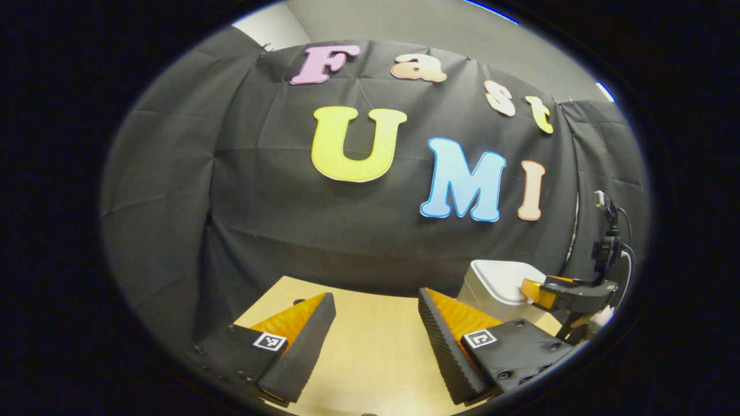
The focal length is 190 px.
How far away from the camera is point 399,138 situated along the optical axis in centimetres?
61.0

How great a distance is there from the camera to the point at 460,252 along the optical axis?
2.094 ft

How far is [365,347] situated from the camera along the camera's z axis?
0.41 meters

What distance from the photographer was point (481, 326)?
0.07 meters

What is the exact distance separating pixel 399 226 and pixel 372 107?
517mm

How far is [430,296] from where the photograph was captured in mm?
127

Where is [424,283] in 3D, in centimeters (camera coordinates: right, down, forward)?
(20.8, 32.1, 65.7)

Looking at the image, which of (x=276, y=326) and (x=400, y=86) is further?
(x=400, y=86)

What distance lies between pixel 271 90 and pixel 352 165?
23.26 inches

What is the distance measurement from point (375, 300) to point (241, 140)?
0.94 m

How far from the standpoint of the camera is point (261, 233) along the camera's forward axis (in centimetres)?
64.4

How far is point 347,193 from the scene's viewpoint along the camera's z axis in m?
0.62

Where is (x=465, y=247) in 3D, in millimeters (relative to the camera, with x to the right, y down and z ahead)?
(362, 158, 636)

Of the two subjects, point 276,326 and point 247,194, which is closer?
point 276,326

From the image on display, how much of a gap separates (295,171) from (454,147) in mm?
594

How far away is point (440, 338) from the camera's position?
78 mm

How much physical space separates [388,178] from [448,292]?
58.2 cm

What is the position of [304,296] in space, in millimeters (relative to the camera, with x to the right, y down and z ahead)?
(-251, 362, 598)

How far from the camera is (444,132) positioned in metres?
0.60

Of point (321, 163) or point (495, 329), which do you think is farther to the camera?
point (321, 163)

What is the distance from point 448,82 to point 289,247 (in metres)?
1.03
